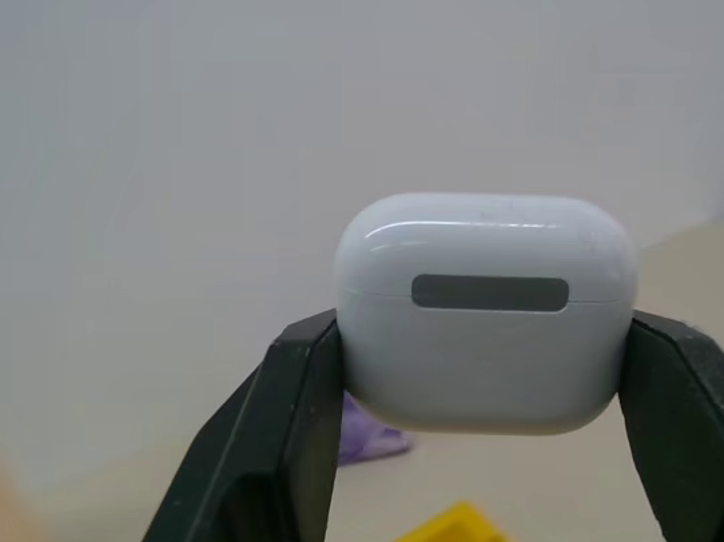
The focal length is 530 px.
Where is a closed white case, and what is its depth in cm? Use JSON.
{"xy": [484, 311], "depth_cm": 8.4}
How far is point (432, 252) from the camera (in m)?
0.082
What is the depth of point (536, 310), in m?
0.083
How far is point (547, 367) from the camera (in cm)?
8.6
